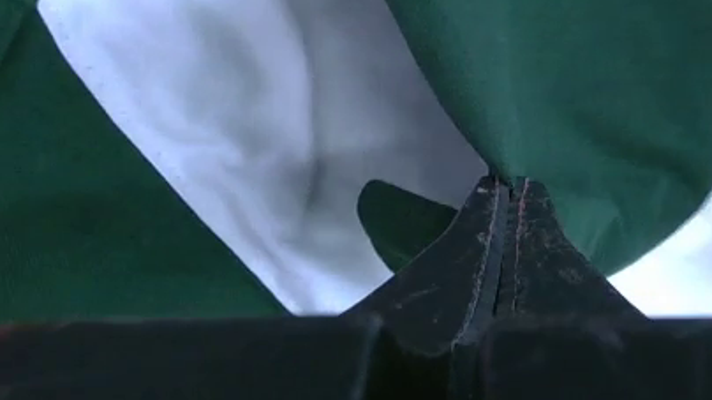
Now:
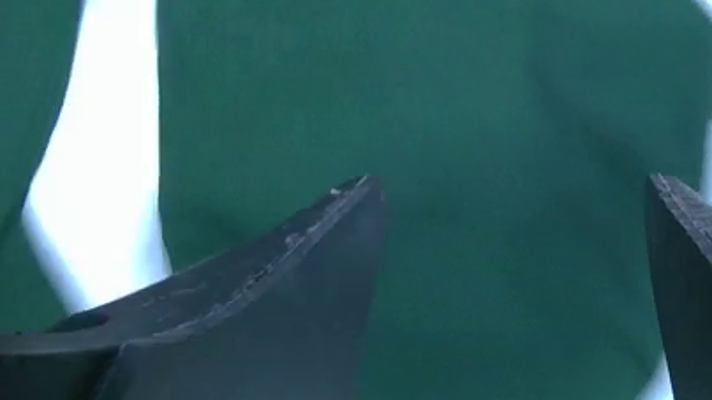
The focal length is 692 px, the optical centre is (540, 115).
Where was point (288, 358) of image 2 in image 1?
on the gripper
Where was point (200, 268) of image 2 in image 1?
on the gripper
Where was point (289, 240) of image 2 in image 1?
on the gripper
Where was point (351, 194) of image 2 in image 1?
on the gripper
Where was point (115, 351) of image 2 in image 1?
on the gripper
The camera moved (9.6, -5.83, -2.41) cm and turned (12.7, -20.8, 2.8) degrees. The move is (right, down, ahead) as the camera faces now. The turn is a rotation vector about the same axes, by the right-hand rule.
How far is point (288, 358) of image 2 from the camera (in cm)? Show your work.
Same point in image 1: it moves with the camera, so can't triangulate
Estimated depth ≈ 9.3 cm
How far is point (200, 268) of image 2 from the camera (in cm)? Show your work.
Same point in image 1: it moves with the camera, so can't triangulate
Estimated depth ≈ 9.4 cm
